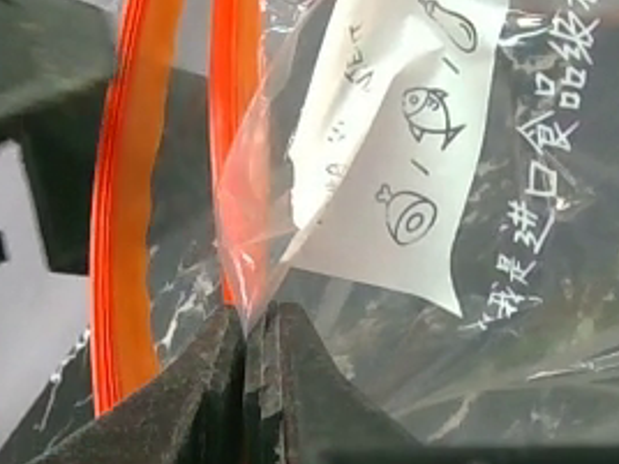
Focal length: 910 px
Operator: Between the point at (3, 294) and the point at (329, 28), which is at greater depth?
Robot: the point at (3, 294)
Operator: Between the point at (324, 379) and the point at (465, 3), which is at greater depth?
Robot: the point at (465, 3)
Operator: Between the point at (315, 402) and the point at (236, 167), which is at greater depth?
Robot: the point at (236, 167)
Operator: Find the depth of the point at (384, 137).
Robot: 16.7 cm
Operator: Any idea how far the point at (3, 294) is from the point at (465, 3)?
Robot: 61.3 cm
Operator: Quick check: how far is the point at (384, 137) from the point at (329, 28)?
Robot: 2.2 cm
